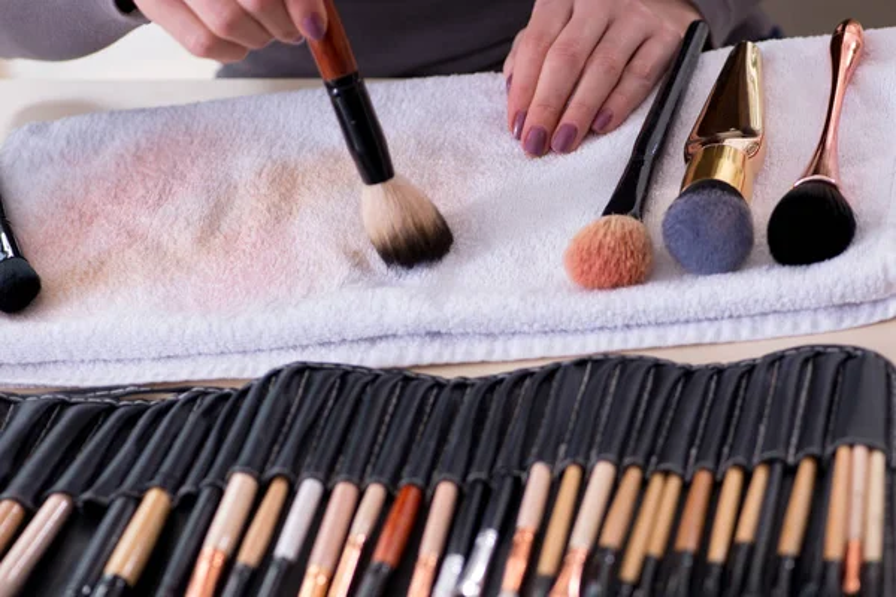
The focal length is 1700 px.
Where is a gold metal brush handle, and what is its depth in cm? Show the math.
Pixel: (838, 90)
Edge pixels: (822, 179), (851, 20)
Span in the image = √((851 - 822)² + (179 - 20)²) = 162 px
True span ≈ 9.5 cm
Distance from the camera = focal length × true span / span in the image = 1700 × 9.5 / 162 = 99.7 cm
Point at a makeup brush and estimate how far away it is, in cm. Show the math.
Pixel: (624, 209)
Edge pixels: (595, 287), (702, 21)
Span in the image = √((702 - 595)² + (287 - 21)²) = 287 px
True span ≈ 14.9 cm
Distance from the camera = focal length × true span / span in the image = 1700 × 14.9 / 287 = 88.3 cm
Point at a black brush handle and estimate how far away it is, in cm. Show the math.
Pixel: (657, 126)
Edge pixels: (620, 214), (702, 21)
Span in the image = √((702 - 620)² + (214 - 21)²) = 210 px
True span ≈ 12.0 cm
Distance from the camera = focal length × true span / span in the image = 1700 × 12.0 / 210 = 97.1 cm
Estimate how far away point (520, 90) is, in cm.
103.8
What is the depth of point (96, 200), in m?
1.043
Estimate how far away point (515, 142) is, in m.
1.021
